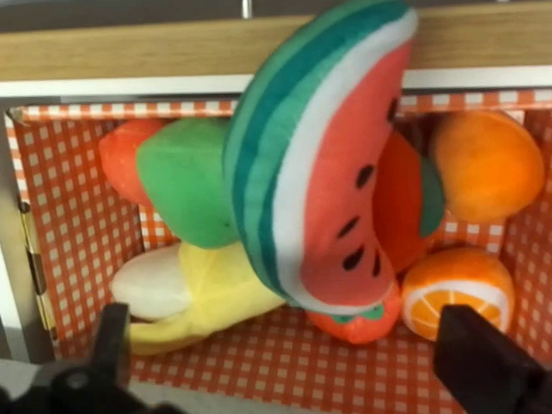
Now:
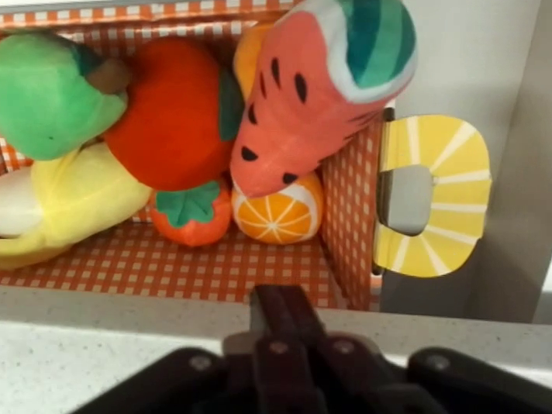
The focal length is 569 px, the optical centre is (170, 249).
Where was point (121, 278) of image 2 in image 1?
[268, 372]
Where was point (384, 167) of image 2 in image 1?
out of view
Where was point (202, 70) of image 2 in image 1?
[402, 161]
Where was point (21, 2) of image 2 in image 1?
[215, 89]
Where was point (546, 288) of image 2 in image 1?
out of view
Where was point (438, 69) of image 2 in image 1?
out of view
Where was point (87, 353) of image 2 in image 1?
out of view
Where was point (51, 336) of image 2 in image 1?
out of view
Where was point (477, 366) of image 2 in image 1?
on the gripper
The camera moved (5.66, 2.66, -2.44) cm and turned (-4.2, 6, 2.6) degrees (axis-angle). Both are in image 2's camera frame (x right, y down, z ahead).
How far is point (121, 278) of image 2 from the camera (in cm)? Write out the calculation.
Same point in image 1: (268, 372)
Lens distortion: small
With the camera's turn undone = (268, 372) rotated by (4.2, -6, -2.6) degrees = (211, 325)
Disparity in x = 211 - 121 = 90 px
Pixels from centre = 211 - 170 = 41 px
Depth = (focal length × move right - pixels from centre × move ahead) / disparity = (569 × 5.66 - 41 × (-2.44)) / 90 = (3220.54 - (-100.04)) / 90 = 3320.58 / 90 = 36.9 cm
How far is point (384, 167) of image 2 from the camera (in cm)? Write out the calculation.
Same point in image 1: out of view, so can't triangulate
Depth ≈ 25.2 cm
